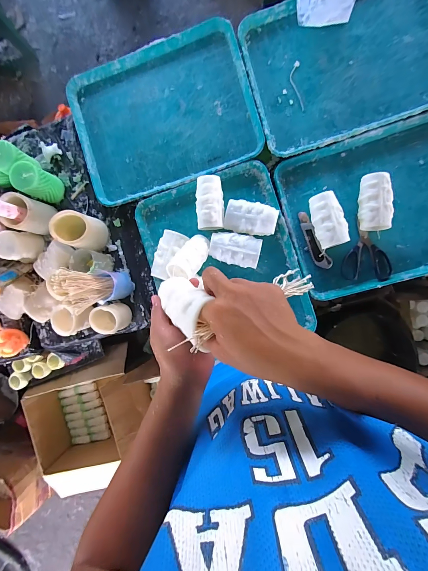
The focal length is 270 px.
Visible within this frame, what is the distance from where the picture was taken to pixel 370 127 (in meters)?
0.62

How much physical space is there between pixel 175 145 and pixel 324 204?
0.39m

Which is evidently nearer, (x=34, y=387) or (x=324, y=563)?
(x=324, y=563)

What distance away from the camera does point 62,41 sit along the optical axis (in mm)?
1472

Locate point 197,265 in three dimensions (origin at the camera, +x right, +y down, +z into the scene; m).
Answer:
(-0.038, -0.046, 0.621)

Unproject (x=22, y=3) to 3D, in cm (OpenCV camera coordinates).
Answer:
(-103.3, -152.5, 148.4)

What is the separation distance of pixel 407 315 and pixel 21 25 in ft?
7.73

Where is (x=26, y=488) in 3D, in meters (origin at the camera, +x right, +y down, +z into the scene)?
(-0.779, 0.846, 1.144)

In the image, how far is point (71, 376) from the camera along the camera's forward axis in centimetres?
125.7

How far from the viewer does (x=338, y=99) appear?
0.64 meters

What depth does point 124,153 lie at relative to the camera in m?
0.70

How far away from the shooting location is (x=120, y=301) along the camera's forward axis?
0.71 meters

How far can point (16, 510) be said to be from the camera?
1.10 meters

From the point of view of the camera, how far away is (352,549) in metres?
0.19

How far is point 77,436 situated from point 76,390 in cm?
23.0

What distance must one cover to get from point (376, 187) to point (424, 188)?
12.9 cm

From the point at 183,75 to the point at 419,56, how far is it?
53.6cm

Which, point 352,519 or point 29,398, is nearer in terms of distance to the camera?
point 352,519

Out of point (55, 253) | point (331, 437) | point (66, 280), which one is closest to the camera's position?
point (331, 437)

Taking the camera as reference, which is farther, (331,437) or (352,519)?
(331,437)

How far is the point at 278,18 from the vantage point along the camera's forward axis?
2.114ft

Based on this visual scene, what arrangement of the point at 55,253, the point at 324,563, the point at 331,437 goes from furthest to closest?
the point at 55,253, the point at 331,437, the point at 324,563

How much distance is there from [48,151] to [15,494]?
1.27m
